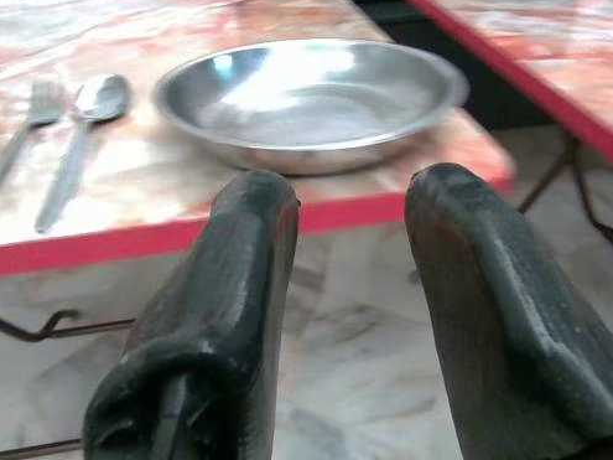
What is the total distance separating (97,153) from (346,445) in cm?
77.4

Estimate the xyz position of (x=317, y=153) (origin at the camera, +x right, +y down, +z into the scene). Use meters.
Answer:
(0.006, -0.038, 0.247)

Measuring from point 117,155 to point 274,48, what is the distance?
0.138m

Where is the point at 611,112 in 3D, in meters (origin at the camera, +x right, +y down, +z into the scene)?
(0.192, -0.074, 0.303)

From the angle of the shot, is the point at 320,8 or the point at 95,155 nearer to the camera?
the point at 95,155

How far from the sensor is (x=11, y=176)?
29.2 cm

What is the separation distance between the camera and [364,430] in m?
0.931

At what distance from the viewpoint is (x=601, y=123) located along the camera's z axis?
29.7cm

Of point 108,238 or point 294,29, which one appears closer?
point 108,238

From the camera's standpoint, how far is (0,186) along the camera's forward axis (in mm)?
283

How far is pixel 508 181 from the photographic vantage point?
0.254 meters

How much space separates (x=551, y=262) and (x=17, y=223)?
0.255 meters

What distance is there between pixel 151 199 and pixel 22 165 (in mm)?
98

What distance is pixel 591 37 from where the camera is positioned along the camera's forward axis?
1.362ft

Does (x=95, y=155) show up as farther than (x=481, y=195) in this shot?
Yes

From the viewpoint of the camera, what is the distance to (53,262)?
25.1cm

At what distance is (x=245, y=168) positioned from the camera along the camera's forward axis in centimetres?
27.0

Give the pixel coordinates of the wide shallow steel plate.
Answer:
(312, 101)
